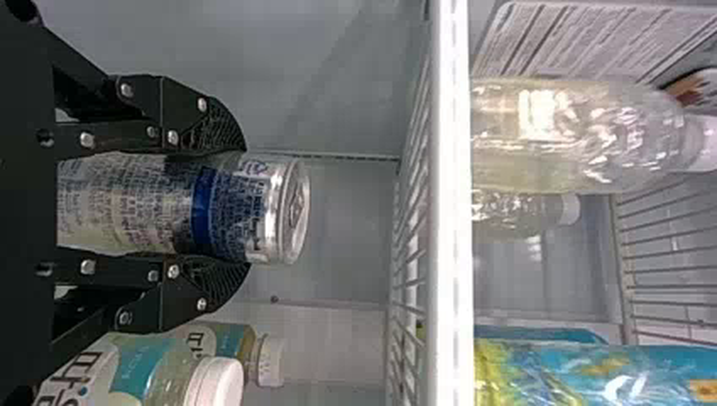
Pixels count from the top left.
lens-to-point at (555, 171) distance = 18.2 cm.
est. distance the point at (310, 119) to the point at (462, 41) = 25.4 cm.
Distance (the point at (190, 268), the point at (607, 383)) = 18.7 cm.
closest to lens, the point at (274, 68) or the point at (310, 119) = The point at (274, 68).
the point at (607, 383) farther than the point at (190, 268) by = 3.0 cm.
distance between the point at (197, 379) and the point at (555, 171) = 20.8 cm.
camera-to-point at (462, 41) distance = 14.7 cm.
